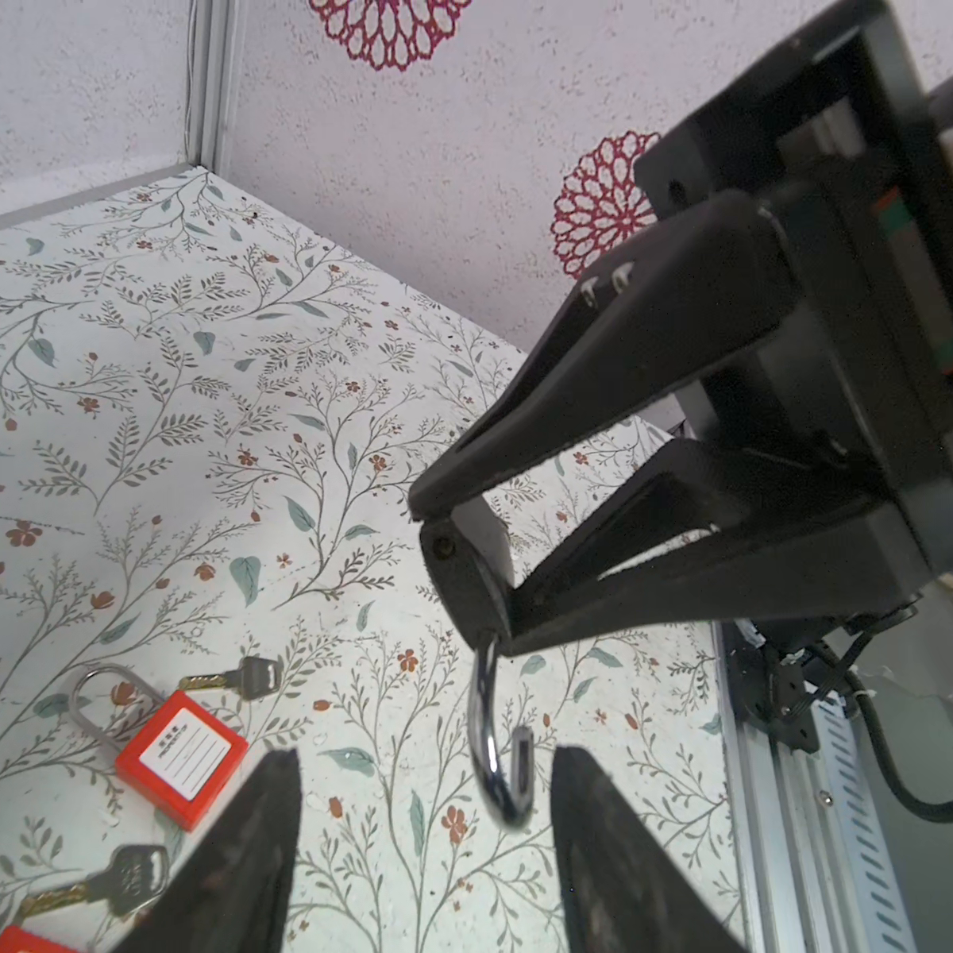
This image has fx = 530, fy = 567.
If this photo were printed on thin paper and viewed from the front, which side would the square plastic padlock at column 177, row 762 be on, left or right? Left
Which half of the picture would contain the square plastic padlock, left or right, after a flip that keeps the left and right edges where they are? Left
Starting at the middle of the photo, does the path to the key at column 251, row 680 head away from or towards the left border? Towards
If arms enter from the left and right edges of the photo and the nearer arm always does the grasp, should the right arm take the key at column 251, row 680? No
